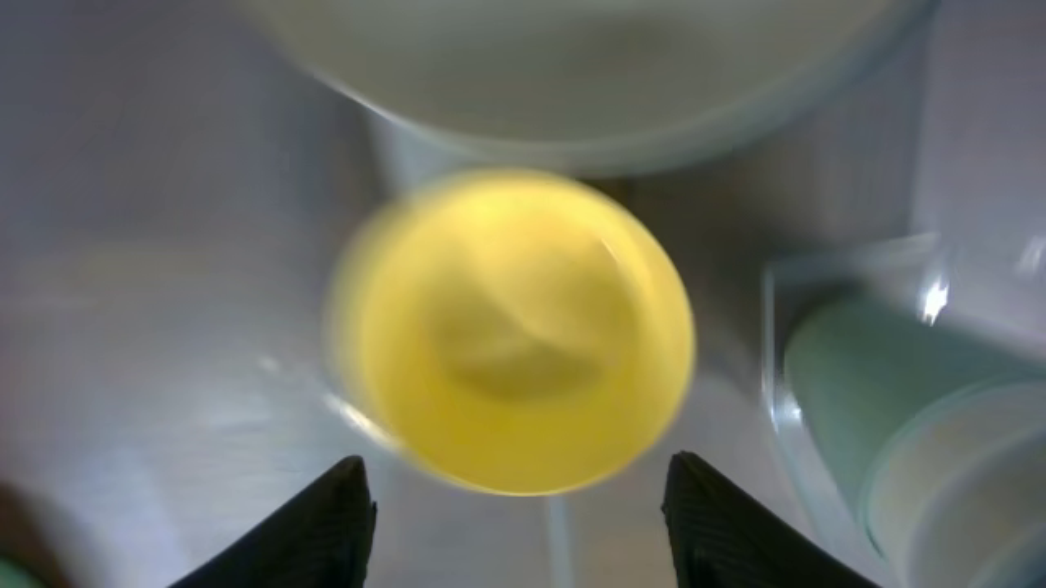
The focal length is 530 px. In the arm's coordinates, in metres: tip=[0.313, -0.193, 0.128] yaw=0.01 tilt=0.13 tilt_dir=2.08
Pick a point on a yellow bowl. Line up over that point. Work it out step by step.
Yellow bowl: at (515, 327)
Spot straight below the gripper: (541, 270)
Offset right in the picture ≈ -0.010 m
Offset up in the picture ≈ -0.026 m
Picture right, in the arm's axes = (cos(yaw), sin(yaw)) = (cos(0.01), sin(0.01)) = (1.000, 0.010)
Picture up, in the arm's axes = (-sin(yaw), cos(yaw)) = (-0.010, 1.000)
Move = offset right · picture right + offset up · picture up = -0.010 · (1.000, 0.010) + (-0.026) · (-0.010, 1.000) = (-0.010, -0.026) m
New position = tip + move = (0.313, -0.193) + (-0.010, -0.026) = (0.303, -0.219) m
Length of the move = √((-0.010)² + (-0.026)²) = 0.028 m
Lined up before moving (within 0.02 m)? 0.028 ≥ 0.02, so no
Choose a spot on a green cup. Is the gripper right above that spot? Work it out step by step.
Green cup: at (916, 425)
Spot straight below the gripper: (541, 270)
Offset right in the picture ≈ 0.097 m
Offset up in the picture ≈ -0.010 m
Picture right, in the arm's axes = (cos(yaw), sin(yaw)) = (cos(0.01), sin(0.01)) = (1.000, 0.010)
Picture up, in the arm's axes = (-sin(yaw), cos(yaw)) = (-0.010, 1.000)
Move = offset right · picture right + offset up · picture up = 0.097 · (1.000, 0.010) + (-0.010) · (-0.010, 1.000) = (0.097, -0.009) m
New position = tip + move = (0.313, -0.193) + (0.097, -0.009) = (0.410, -0.202) m
Length of the move = √(0.097² + (-0.009)²) = 0.097 m
Lined up (within 0.02 m)? 0.097 ≥ 0.02, so no
